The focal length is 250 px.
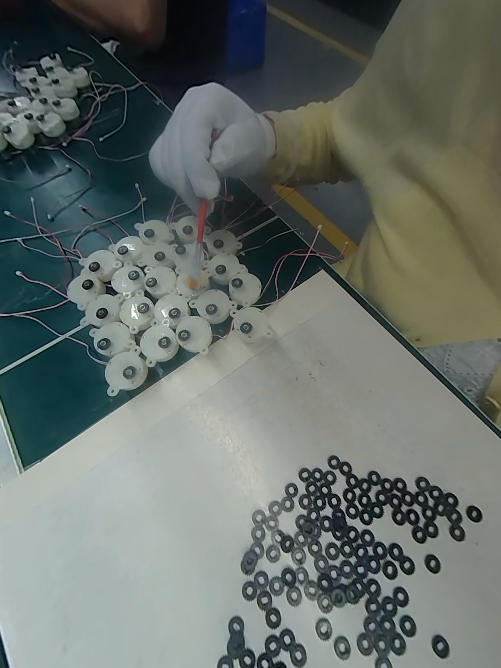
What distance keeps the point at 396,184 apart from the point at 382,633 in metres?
0.341

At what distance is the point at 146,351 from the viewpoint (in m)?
0.225

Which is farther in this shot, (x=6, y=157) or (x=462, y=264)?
(x=6, y=157)

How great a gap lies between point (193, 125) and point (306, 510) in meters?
0.300

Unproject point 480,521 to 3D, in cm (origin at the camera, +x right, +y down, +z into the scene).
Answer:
(17.5, 14.3, 19.1)

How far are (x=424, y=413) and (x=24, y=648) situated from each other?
13.37 inches

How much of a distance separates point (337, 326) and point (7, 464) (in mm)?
318

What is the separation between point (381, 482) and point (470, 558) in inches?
2.86

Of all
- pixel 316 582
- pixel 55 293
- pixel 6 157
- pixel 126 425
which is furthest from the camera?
pixel 6 157

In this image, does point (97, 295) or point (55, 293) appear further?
point (55, 293)

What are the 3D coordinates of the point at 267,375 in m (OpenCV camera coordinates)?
(0.016, 0.040, 0.240)

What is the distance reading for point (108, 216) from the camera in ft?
1.031

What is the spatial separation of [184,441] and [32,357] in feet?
0.574

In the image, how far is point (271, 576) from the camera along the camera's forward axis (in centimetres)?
18.3

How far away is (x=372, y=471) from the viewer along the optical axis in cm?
20.8

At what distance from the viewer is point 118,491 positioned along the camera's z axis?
0.205 m

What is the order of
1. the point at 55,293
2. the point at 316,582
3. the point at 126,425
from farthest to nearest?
the point at 55,293 > the point at 126,425 > the point at 316,582

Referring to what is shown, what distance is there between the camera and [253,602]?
0.177m

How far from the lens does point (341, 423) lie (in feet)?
0.730

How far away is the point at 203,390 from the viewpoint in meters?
0.234

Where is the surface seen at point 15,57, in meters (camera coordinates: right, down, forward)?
(-0.436, -0.513, 0.466)

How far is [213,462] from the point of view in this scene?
0.211 metres

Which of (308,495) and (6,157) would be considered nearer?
(308,495)
